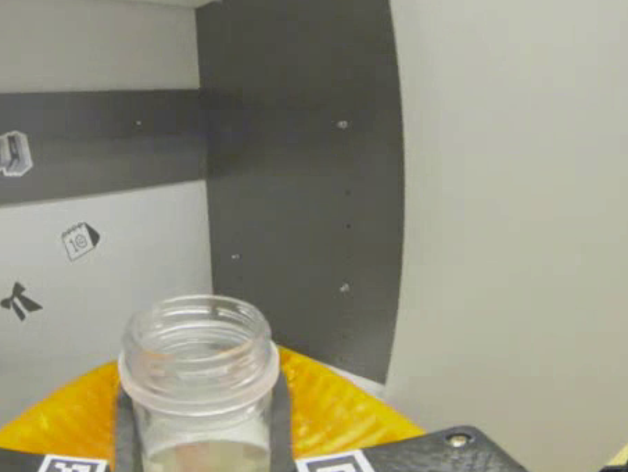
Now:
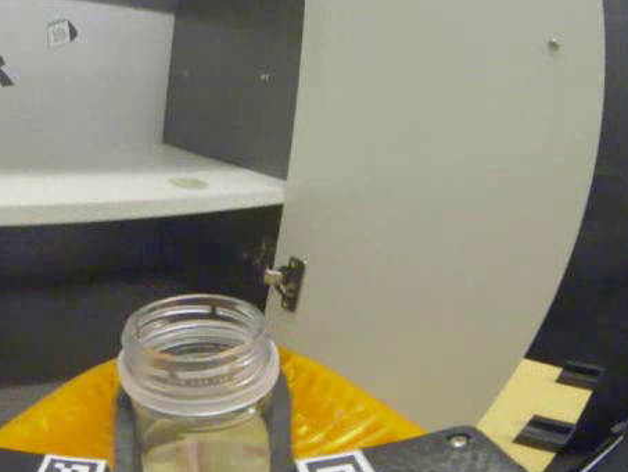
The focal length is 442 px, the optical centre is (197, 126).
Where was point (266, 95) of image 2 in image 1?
[361, 309]
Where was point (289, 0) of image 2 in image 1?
[383, 205]
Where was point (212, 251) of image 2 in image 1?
hidden
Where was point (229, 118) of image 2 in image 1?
[312, 322]
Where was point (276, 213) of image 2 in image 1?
hidden
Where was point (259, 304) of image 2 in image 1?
out of view
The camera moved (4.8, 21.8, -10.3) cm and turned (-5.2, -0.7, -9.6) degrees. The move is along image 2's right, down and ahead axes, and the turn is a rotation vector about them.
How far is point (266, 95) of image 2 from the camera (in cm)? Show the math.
In image 1: (361, 309)
Lens distortion: too large to triangulate
Depth by eye ≈ 47.2 cm
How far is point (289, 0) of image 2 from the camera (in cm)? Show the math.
In image 1: (383, 205)
Lens distortion: too large to triangulate
Depth by eye ≈ 44.4 cm
